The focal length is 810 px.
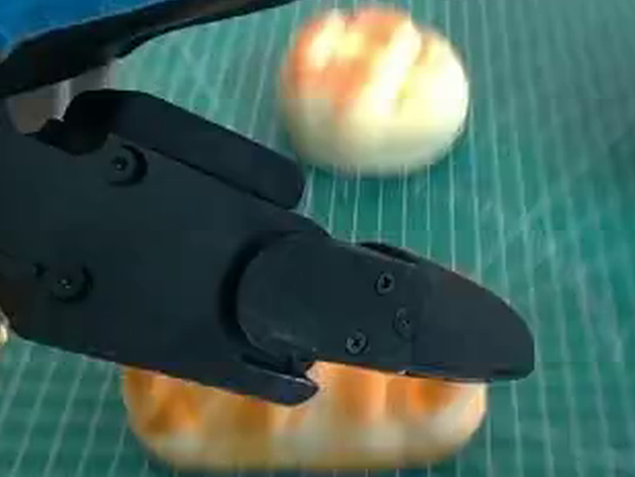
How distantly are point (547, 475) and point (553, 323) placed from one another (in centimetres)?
5.7

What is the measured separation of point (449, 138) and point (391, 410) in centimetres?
14.2

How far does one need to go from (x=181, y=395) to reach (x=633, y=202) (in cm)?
19.9

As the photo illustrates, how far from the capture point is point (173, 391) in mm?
223

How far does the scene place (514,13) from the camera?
398 millimetres

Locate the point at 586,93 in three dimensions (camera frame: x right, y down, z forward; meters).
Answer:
(0.125, -0.067, 0.359)

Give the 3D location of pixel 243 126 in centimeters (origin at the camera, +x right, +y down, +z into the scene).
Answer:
(-3.1, -4.8, 35.2)

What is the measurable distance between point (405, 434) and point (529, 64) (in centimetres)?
21.7

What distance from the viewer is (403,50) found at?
0.314 meters

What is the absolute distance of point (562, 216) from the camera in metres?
0.315

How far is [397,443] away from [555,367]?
0.265 feet

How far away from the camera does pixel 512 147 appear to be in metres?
0.339

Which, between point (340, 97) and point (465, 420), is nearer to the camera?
point (465, 420)

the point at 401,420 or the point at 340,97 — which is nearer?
the point at 401,420

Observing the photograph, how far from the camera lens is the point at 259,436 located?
0.725 feet

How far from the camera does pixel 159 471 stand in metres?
0.258

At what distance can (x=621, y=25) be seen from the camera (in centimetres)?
39.1

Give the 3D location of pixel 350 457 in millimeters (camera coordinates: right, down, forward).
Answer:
(10, 59, 224)

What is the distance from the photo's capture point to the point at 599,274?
29.8 centimetres

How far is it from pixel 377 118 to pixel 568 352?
0.369ft
